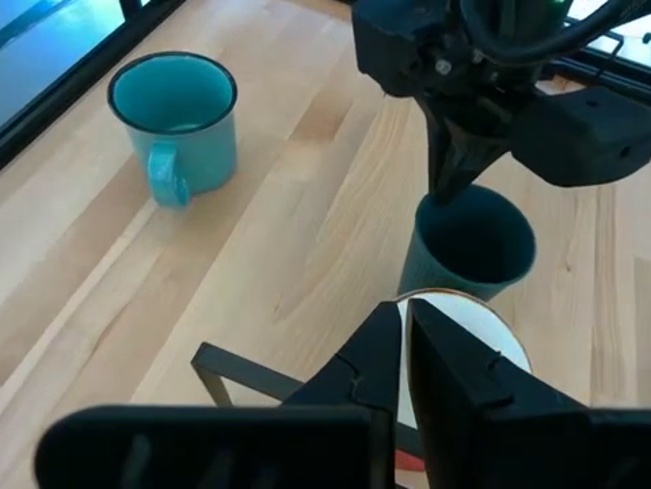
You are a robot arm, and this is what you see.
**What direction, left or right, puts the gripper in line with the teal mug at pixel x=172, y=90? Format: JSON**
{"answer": "left"}

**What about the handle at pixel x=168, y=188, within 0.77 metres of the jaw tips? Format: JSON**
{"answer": true}

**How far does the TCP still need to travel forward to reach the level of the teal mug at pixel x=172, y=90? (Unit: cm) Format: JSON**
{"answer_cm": 38.6}

